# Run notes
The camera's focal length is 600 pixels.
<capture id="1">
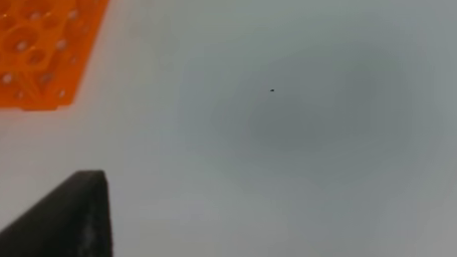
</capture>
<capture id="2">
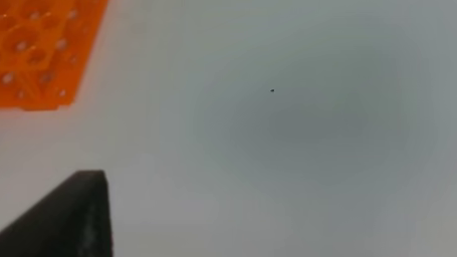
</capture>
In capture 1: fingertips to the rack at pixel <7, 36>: 0.404 metres.
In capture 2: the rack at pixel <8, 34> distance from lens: 0.469 metres.
